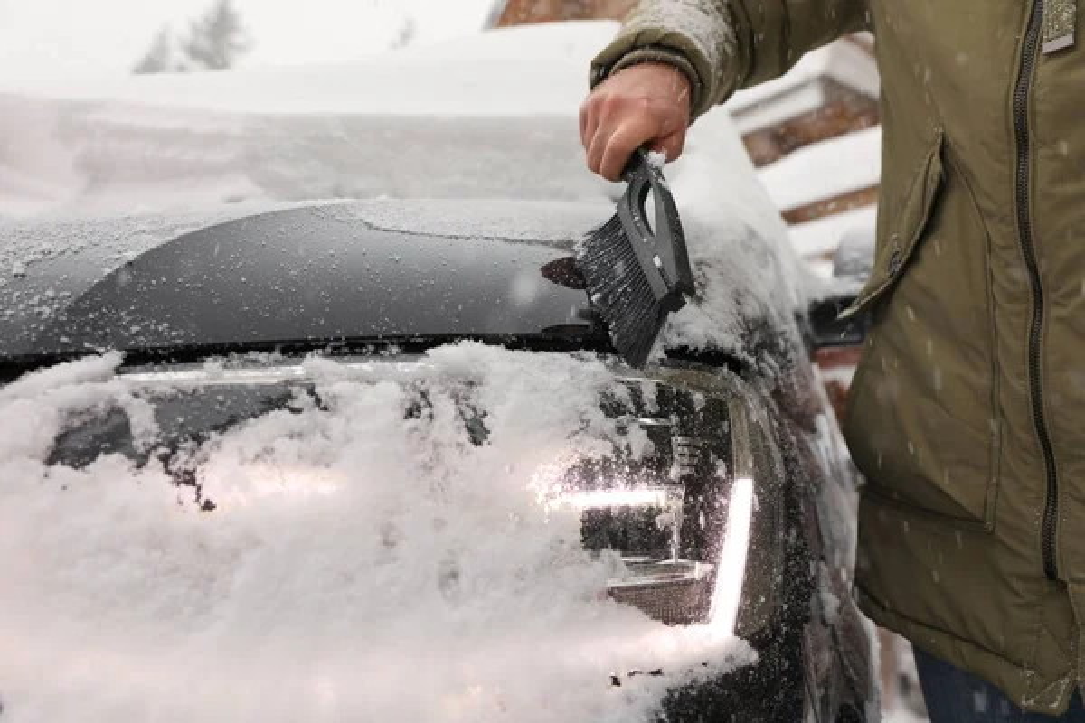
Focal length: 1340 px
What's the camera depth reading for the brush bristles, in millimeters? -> Approx. 975 mm
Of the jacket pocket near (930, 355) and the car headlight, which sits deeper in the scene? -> The jacket pocket
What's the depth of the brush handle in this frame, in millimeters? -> Approx. 965 mm
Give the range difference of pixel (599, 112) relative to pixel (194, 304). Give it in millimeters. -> Approx. 150 mm
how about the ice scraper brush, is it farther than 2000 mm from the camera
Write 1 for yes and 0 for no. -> 0
